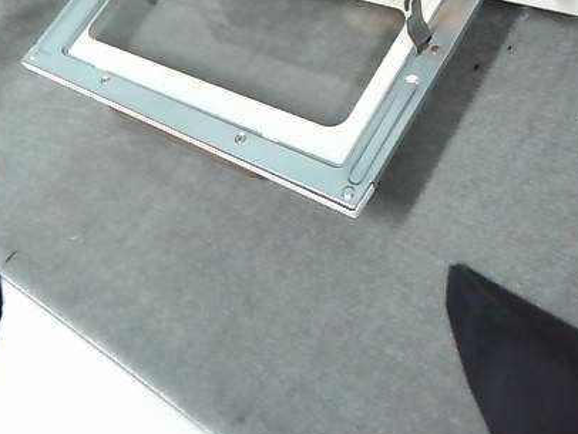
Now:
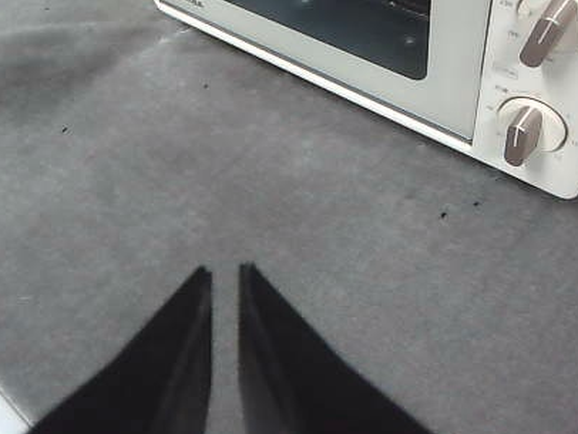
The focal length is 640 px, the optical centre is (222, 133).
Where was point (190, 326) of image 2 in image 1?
on the gripper
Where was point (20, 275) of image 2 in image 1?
[65, 217]
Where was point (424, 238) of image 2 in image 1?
[460, 95]
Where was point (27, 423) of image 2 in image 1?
[101, 351]
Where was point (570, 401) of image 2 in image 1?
out of view
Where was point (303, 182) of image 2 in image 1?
[324, 67]
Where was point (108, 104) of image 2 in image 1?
[115, 33]
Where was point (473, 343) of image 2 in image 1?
[526, 190]
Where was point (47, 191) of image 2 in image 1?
[74, 132]
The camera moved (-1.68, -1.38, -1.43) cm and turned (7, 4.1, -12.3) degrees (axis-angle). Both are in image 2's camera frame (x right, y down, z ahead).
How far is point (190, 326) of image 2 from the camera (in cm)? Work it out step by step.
Same point in image 1: it moves with the camera, so can't triangulate
Depth by eye: about 9.6 cm
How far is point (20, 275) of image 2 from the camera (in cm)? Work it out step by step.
Same point in image 1: (65, 217)
Lens distortion: small
With the camera's turn undone = (65, 217) rotated by (-7, -4.1, 12.3) degrees = (-12, 258)
Shift in x = -12 - 20 = -32 px
Pixels from centre = -12 - 222 = -234 px
Depth = (focal length * move right - pixels from centre * move ahead) / shift = (640 * (-1.68) - (-234) * (-1.43)) / (-32) = (-1075.2 - 334.62) / (-32) = -1409.82 / (-32) = 44.1 cm
